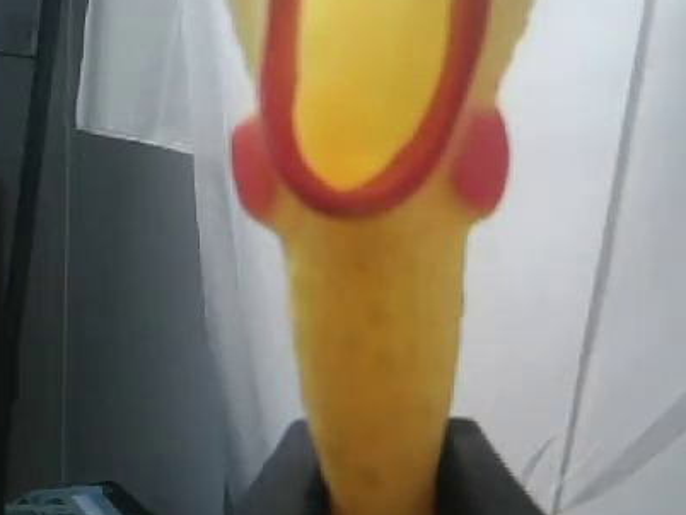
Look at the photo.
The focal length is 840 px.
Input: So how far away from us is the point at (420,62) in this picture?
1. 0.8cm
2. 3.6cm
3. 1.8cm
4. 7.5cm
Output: 4. 7.5cm
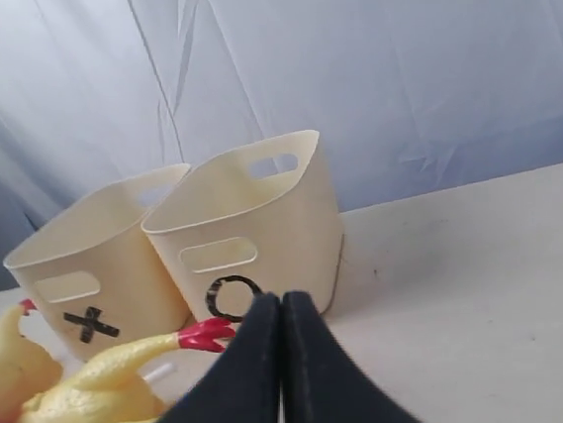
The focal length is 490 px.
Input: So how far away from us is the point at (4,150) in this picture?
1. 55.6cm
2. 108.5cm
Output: 2. 108.5cm
